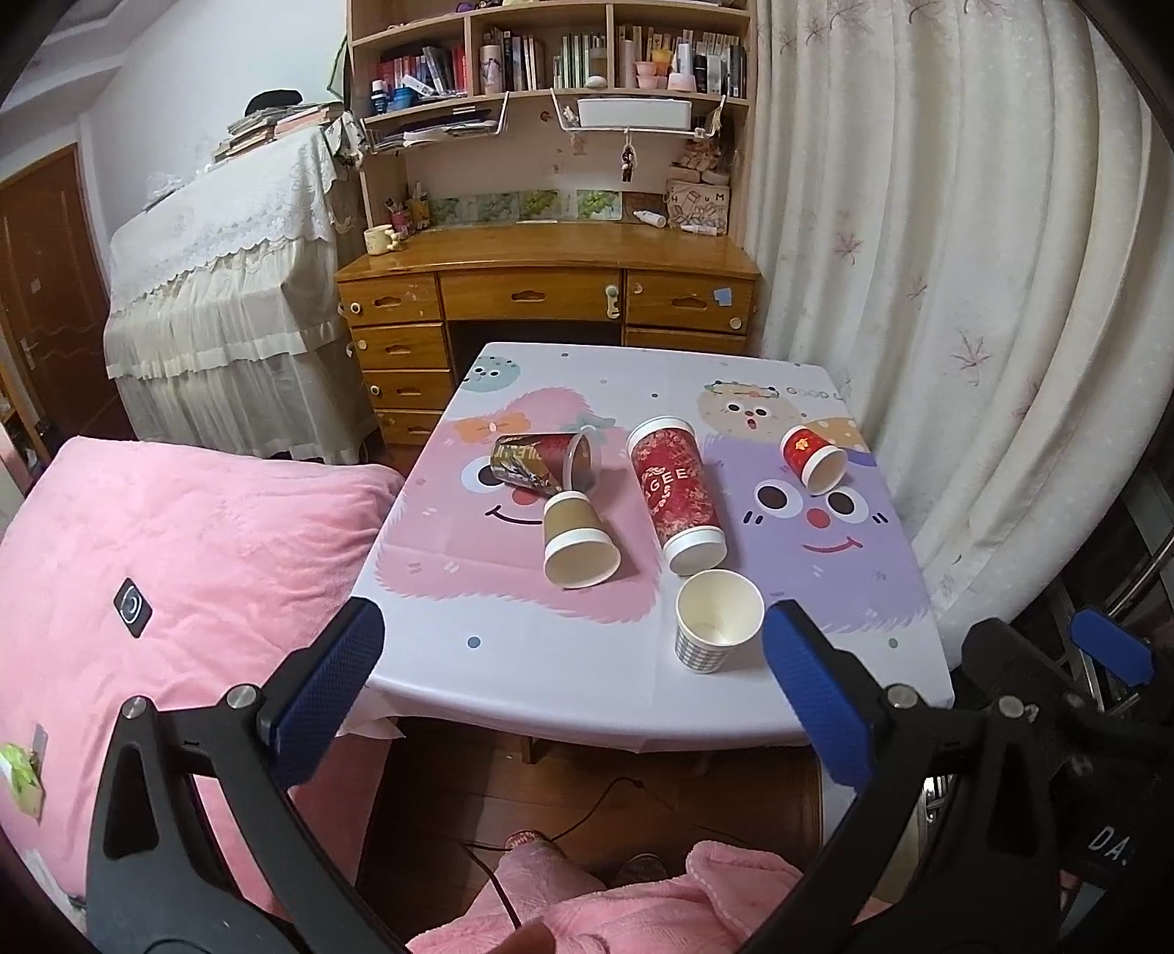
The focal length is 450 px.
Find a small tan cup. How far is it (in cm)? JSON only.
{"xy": [576, 540], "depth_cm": 44.3}
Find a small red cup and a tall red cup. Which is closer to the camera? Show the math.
Small red cup: pixel (812, 457), depth ≈ 54.7 cm
Tall red cup: pixel (674, 494), depth ≈ 48.3 cm
Comparison: 48.3 < 54.7
Answer: tall red cup
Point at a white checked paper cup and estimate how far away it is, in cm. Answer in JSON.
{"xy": [715, 621], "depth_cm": 39.0}
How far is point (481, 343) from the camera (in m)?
1.384
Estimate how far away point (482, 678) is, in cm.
40.3
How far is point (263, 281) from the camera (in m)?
1.156
